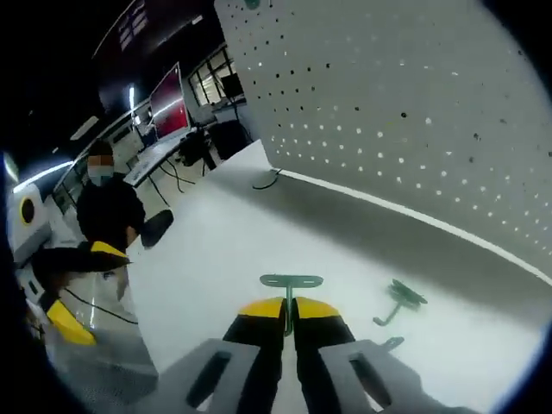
farther one between the spot at pixel (x=219, y=68) and the spot at pixel (x=264, y=167) = the spot at pixel (x=219, y=68)
est. distance the spot at pixel (x=264, y=167) to the spot at pixel (x=251, y=101) = 0.156 m
range the spot at pixel (x=186, y=233) to the spot at pixel (x=219, y=68) = 5.491 m
the spot at pixel (x=186, y=233) depth estimate = 0.299 m
camera proximity the spot at pixel (x=362, y=114) vs the spot at pixel (x=311, y=113) = the spot at pixel (x=362, y=114)
spatial distance the spot at pixel (x=308, y=56) to the spot at pixel (x=311, y=113) = 0.076 m
viewer distance to the spot at pixel (x=251, y=101) = 0.258 m
sensor-to-spot at pixel (x=308, y=56) distance = 0.146 m
